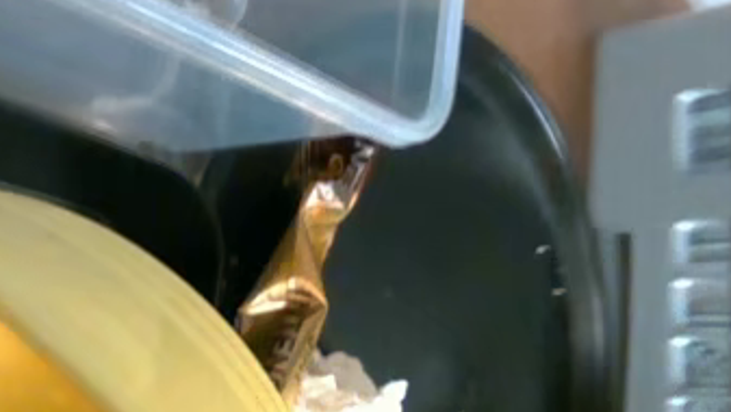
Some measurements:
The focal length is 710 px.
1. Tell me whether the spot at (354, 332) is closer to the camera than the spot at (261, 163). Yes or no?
no
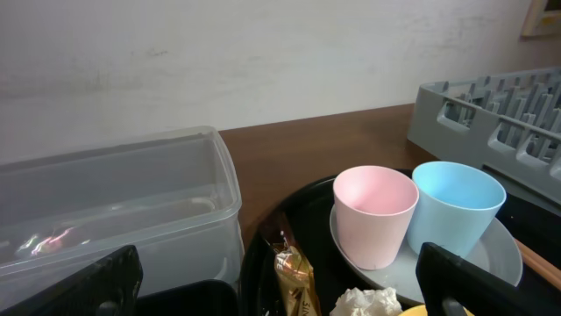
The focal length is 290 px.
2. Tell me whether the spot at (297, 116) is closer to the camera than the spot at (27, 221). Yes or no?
no
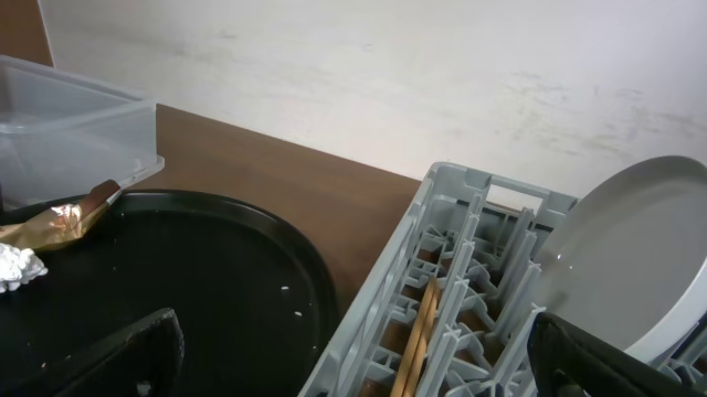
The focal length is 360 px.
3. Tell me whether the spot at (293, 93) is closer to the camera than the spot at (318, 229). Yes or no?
no
